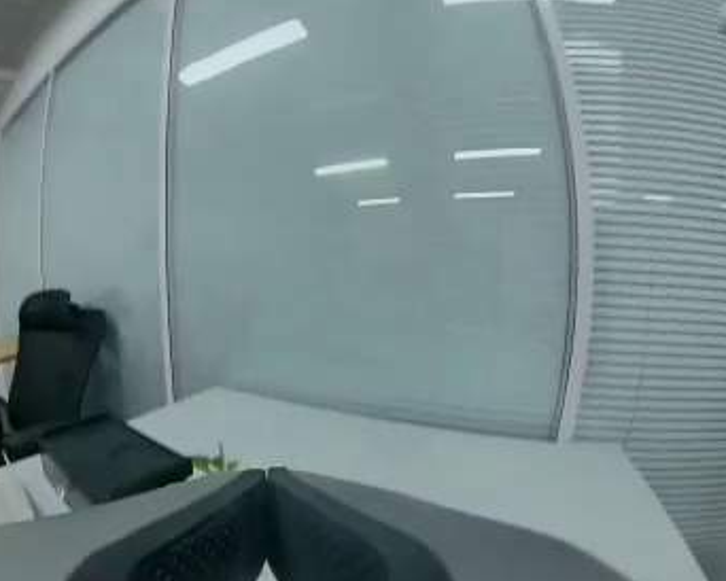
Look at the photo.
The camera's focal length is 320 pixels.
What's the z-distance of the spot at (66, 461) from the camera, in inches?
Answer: 11.0 in
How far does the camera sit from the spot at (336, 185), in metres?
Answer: 0.764 m
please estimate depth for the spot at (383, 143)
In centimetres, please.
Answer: 73.1 cm
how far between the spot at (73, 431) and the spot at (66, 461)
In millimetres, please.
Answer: 104 mm
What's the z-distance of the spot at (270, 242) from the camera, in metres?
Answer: 0.815 m
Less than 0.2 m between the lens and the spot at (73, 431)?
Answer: no
